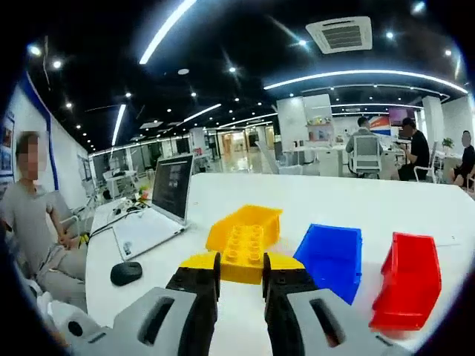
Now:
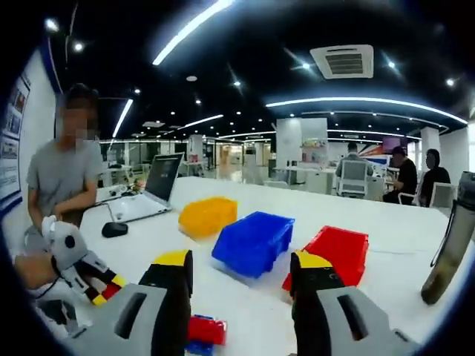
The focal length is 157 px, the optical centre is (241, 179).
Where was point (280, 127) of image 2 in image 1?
[281, 108]
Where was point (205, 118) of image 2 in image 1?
[203, 110]
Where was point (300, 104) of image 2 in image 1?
[300, 82]
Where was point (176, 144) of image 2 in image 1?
[177, 141]
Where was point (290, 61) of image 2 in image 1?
[286, 39]
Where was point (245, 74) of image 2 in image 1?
[239, 58]
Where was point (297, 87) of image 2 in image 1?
[295, 65]
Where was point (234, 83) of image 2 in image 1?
[229, 69]
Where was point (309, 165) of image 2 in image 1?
[317, 143]
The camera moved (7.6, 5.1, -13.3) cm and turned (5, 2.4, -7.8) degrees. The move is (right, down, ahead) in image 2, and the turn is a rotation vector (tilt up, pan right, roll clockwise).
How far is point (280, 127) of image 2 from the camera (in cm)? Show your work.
In image 1: (281, 108)
Lens distortion: too large to triangulate
Estimated depth ≈ 475.2 cm
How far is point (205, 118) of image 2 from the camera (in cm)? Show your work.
In image 1: (203, 110)
Lens distortion: too large to triangulate
Estimated depth ≈ 493.5 cm
